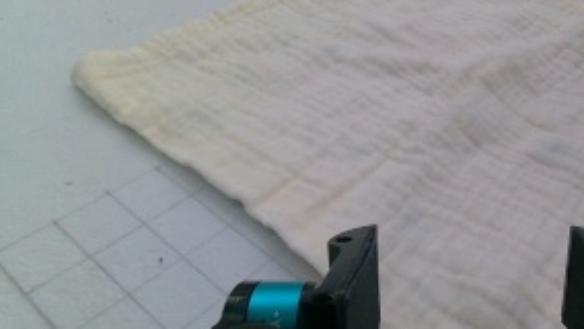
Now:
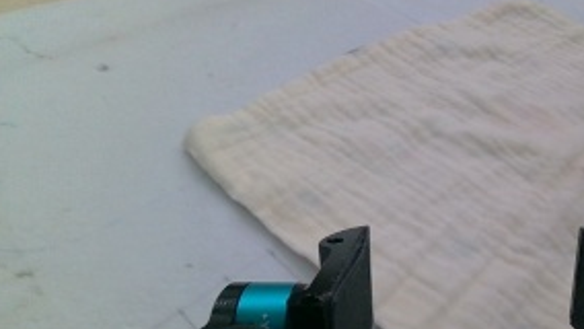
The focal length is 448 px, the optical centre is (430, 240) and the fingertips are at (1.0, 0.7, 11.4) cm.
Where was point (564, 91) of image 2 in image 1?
[473, 20]
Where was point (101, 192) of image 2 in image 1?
out of view
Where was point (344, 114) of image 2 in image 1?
[245, 47]
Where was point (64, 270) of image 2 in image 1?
out of view
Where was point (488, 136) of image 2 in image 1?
[389, 58]
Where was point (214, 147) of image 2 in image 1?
[102, 76]
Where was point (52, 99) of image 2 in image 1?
out of view
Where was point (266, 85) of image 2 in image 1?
[165, 26]
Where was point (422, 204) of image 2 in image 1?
[316, 118]
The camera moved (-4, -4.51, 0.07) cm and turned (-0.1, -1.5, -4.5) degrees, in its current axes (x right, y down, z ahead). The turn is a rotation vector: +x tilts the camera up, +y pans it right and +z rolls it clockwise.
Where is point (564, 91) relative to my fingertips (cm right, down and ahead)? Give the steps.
Same point in image 1: (473, 20)
Lens distortion: small
With the camera's turn undone = (473, 20) rotated by (0.1, 1.5, 4.5) degrees = (502, 23)
Disparity in y = 23 - 91 = -68 px
Pixels from centre = 23 - 240 = -217 px
Depth = (focal length * move down - pixels from centre * move ahead) / disparity = (448 * (-4.51) - (-217) * 0.07) / (-68) = (-2020.48 - (-15.19)) / (-68) = -2005.29 / (-68) = 29.5 cm
Right of the camera ≈ 8.9 cm
Down from the camera ≈ -9.9 cm
Offset = (right, down, depth) - fingertips = (8.9, -9.9, 29.5) - (1.0, 0.7, 11.4) = (7.9, -10.6, 18.1) cm
If I closed now, would that point be between the fingertips? no
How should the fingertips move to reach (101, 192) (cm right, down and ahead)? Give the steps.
Same point in image 1: out of view, so can't triangulate
Depth by eye ≈ 19.5 cm
Right of the camera ≈ -14.5 cm
Down from the camera ≈ -2.1 cm
Offset = (right, down, depth) - fingertips = (-14.5, -2.1, 19.5) - (1.0, 0.7, 11.4) = (-15.5, -2.8, 8.1) cm
If I closed now, would that point be between the fingertips? no
